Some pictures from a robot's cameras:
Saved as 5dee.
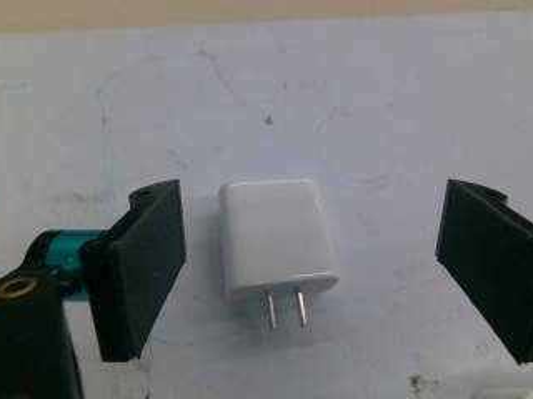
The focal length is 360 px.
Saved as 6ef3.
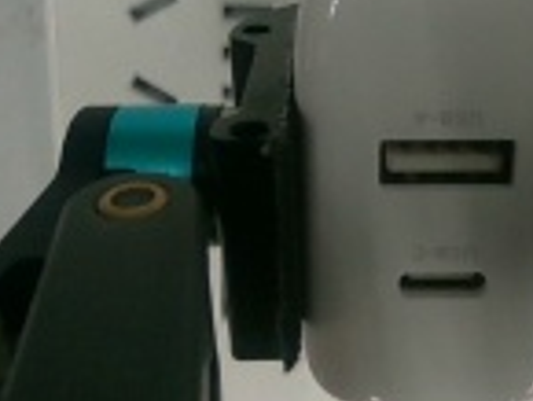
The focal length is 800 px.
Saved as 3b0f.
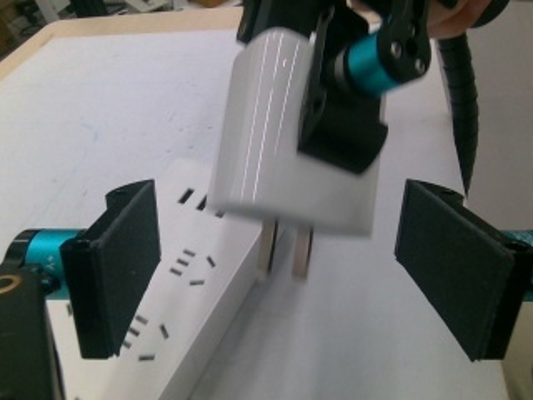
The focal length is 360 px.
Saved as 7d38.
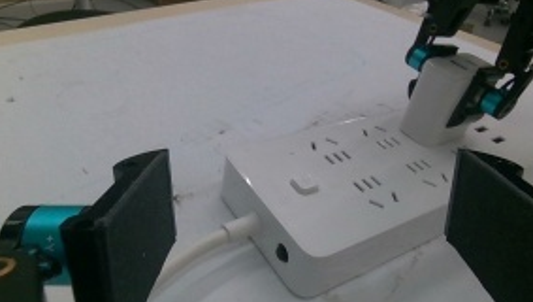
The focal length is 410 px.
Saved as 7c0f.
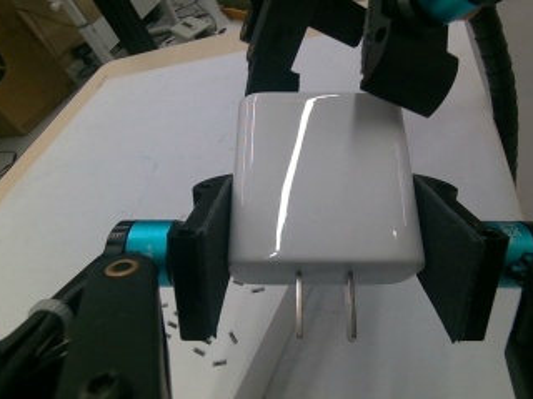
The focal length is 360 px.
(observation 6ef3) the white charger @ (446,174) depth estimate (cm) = 6.8
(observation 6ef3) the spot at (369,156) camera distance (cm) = 6.8
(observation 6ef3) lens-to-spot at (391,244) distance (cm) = 7.1
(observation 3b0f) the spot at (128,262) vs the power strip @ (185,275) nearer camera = spot at (128,262)
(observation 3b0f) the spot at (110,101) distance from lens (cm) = 36.9
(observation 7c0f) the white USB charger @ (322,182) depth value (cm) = 9.7
